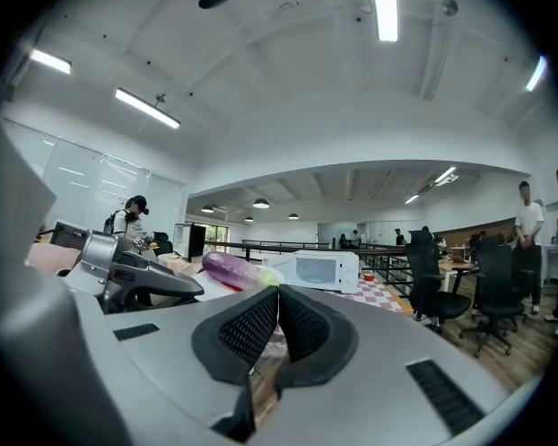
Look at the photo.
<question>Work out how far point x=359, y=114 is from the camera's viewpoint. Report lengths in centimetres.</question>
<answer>Point x=359, y=114 sits about 161.3 centimetres away.</answer>
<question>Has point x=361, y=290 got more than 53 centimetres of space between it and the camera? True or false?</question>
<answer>true</answer>
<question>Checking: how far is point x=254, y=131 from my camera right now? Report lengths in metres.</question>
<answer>That's 2.471 metres.</answer>
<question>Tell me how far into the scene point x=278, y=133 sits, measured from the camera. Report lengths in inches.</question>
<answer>87.1 inches, roughly.</answer>
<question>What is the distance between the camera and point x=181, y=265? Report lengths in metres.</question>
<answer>Somewhere near 1.369 metres.</answer>
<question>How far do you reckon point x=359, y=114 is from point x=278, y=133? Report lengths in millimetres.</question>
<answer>I'd say 1438 millimetres.</answer>
